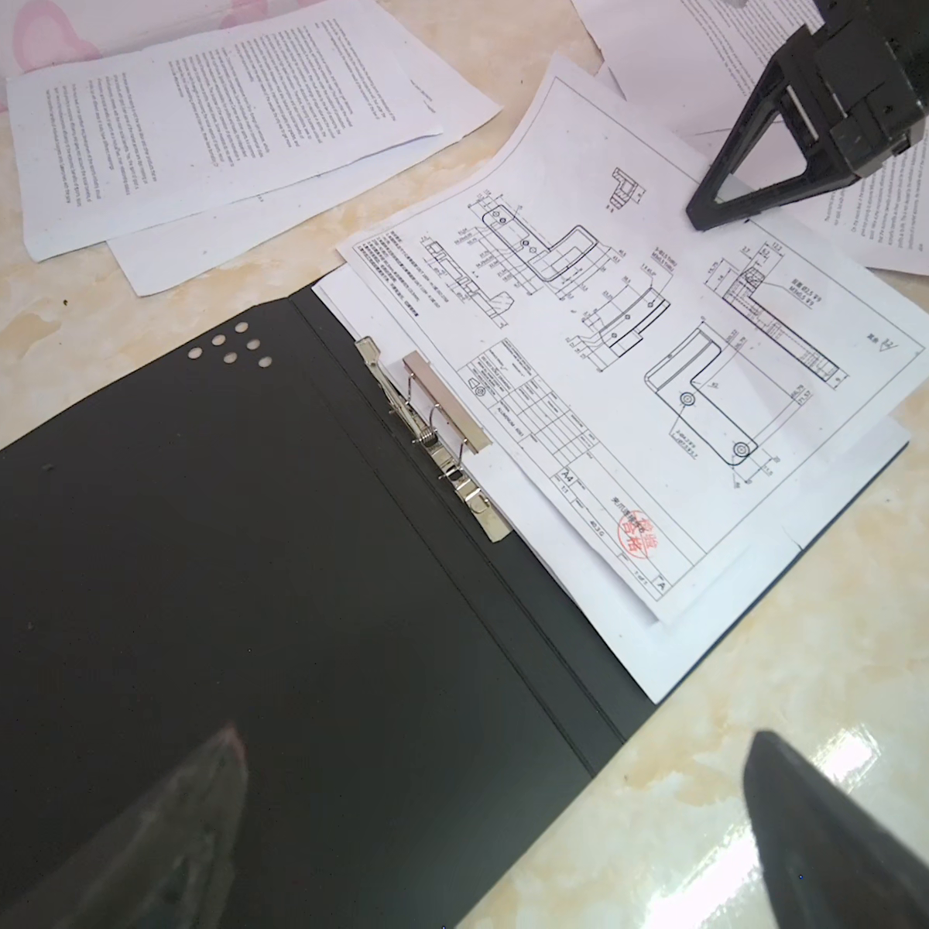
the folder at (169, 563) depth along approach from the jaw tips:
0.150 m
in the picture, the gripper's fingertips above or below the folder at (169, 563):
below
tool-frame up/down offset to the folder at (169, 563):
0.069 m down
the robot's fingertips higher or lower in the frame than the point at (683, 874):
higher
